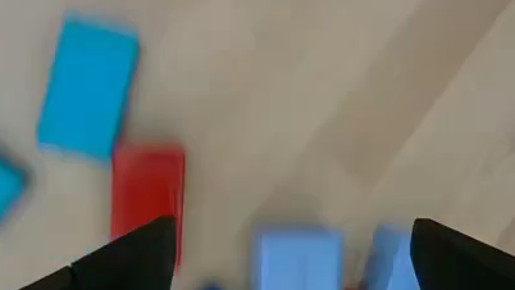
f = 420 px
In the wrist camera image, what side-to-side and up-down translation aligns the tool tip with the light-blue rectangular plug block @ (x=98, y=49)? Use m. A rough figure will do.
left by 0.08 m, then up by 0.04 m
